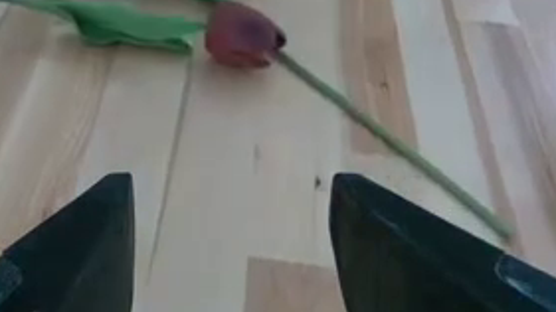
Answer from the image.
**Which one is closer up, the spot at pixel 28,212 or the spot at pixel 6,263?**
spot at pixel 6,263

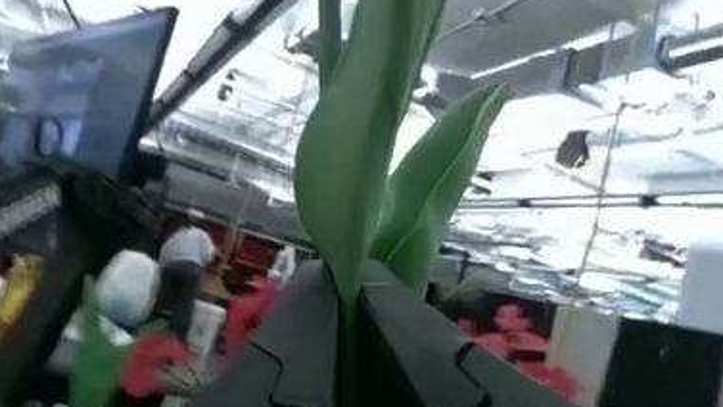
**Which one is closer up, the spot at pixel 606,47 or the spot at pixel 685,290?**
spot at pixel 606,47

